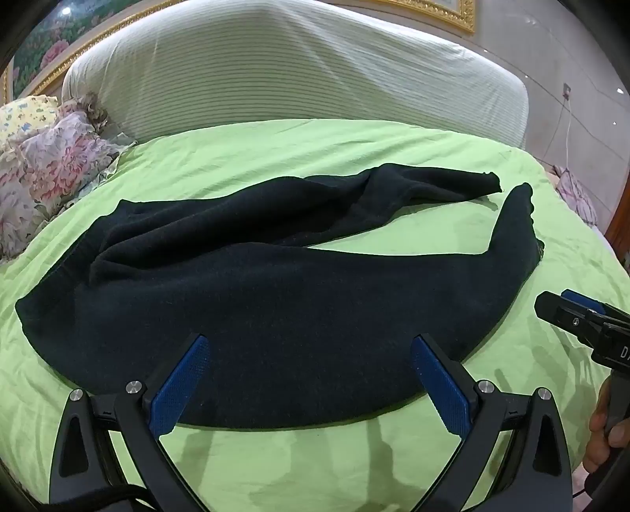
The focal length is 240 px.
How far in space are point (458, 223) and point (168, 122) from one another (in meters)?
0.579

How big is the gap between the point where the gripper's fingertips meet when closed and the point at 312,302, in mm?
60

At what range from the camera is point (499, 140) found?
2.026 feet

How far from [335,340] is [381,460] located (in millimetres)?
97

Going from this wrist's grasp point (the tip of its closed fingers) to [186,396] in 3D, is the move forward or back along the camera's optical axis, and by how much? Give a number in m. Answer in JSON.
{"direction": "back", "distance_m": 0.050}

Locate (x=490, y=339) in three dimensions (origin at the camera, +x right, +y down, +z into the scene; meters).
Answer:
(0.167, 0.071, 0.175)

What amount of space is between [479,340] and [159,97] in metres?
0.653

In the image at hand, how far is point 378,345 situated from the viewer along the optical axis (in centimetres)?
16.7

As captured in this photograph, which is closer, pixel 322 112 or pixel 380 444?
pixel 380 444

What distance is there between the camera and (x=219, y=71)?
364 millimetres

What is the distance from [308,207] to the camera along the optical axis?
262 millimetres

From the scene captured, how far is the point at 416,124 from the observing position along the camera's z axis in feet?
1.790

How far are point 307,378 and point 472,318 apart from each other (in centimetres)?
14.7

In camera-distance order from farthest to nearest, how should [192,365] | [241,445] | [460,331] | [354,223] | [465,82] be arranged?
[465,82] → [354,223] → [460,331] → [241,445] → [192,365]

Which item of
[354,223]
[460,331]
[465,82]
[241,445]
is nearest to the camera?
[241,445]

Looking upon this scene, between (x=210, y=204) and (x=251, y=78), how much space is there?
355mm

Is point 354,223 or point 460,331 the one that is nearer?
point 460,331

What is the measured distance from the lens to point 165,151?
1.366ft

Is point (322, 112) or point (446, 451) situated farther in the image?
point (322, 112)

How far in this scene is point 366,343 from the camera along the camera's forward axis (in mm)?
169

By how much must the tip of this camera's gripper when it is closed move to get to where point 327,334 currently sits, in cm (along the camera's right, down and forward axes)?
(1.1, 1.8, 4.3)

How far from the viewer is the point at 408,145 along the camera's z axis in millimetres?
452

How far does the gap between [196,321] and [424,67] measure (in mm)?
763

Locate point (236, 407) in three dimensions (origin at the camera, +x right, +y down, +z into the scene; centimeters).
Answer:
(-5.2, 9.7, 13.9)

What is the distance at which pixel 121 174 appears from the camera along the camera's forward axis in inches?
15.02

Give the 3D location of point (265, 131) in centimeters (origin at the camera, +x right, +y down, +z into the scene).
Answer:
(-9.9, -27.7, 45.3)

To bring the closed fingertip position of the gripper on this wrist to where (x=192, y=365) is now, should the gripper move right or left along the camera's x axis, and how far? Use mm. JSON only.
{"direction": "left", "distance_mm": 53}
